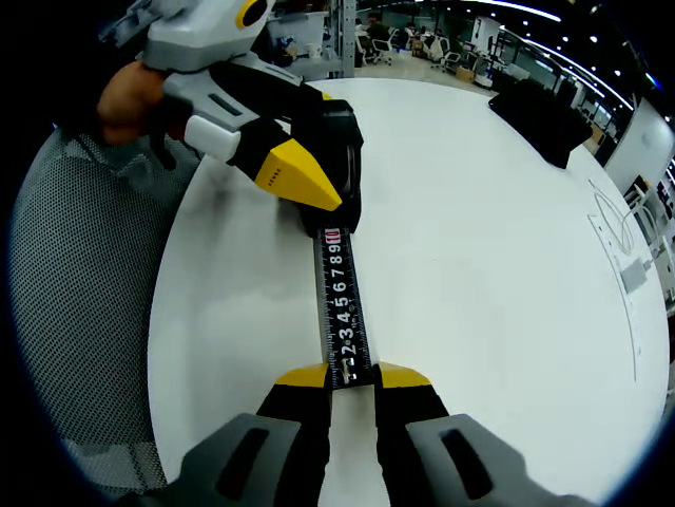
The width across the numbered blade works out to 2.3 cm.
